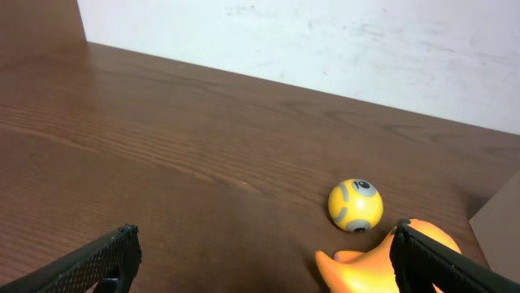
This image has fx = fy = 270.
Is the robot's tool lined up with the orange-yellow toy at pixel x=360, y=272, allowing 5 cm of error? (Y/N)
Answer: N
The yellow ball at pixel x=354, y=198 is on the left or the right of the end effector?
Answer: The yellow ball at pixel x=354, y=198? right.
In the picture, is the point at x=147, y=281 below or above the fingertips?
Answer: In the picture, the point at x=147, y=281 is below the fingertips.
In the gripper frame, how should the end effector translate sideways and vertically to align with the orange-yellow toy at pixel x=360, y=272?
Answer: The gripper should go 8 cm right and 10 cm down.
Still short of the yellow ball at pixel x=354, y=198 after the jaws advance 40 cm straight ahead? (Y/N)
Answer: N
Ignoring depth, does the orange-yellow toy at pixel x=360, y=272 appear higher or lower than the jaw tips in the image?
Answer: The orange-yellow toy at pixel x=360, y=272 is lower in the image.
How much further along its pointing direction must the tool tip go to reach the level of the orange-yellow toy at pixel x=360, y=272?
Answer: 7 cm along the approach axis.
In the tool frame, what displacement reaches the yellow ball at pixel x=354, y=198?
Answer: In the tool frame, the offset from the fingertips to the yellow ball at pixel x=354, y=198 is 10 cm right, 10 cm down and 15 cm forward.
